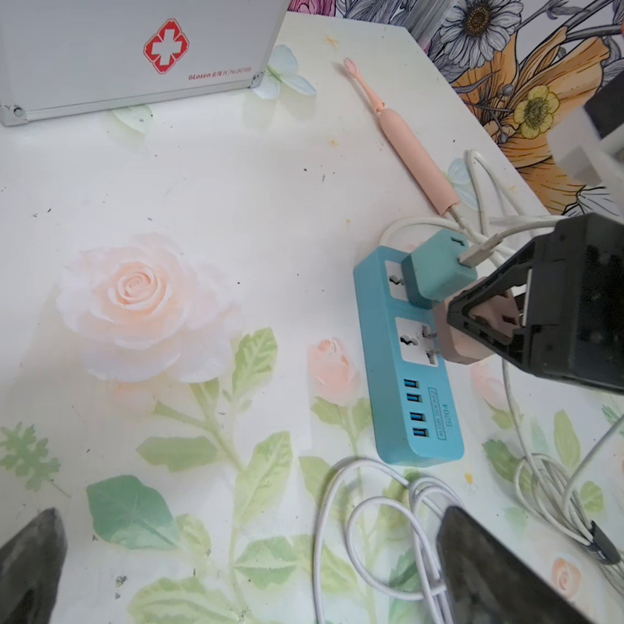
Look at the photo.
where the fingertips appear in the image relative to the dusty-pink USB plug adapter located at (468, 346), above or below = below
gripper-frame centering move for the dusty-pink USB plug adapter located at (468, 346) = 15 cm to the right; 5 cm down
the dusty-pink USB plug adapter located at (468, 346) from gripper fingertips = 22 cm
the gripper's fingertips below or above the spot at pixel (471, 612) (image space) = above
